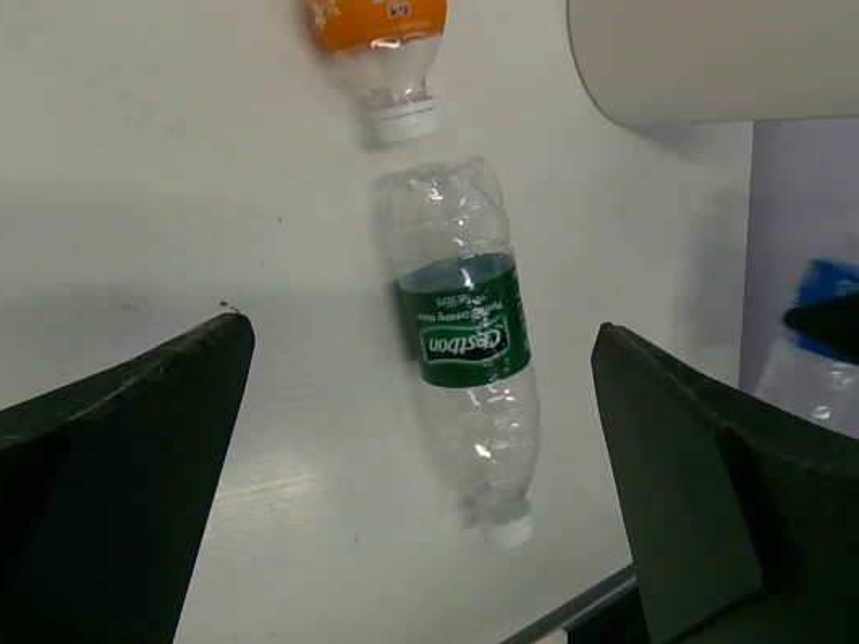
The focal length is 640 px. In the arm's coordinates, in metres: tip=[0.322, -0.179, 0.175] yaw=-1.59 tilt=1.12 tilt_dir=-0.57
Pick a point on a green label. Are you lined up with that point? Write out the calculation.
Green label: pixel (468, 330)
Going straight down, the gripper lands at: (147, 300)
Gap right in the image ≈ 0.136 m
Gap up in the image ≈ -0.017 m
Image right, in the arm's axes = (cos(yaw), sin(yaw)) = (cos(-1.59), sin(-1.59)) = (-0.019, -1.000)
Image up, in the arm's axes = (-sin(yaw), cos(yaw)) = (1.000, -0.019)
Move = gap right * image right + gap up * image up = 0.136 * (-0.019, -1.000) + (-0.017) * (1.000, -0.019) = (-0.020, -0.136) m
New position = tip + move = (0.322, -0.179) + (-0.020, -0.136) = (0.302, -0.315) m
Length of the move = sqrt((-0.020)^2 + (-0.136)^2) = 0.137 m
Lined up (within 0.02 m)? 0.137 >= 0.02, so no
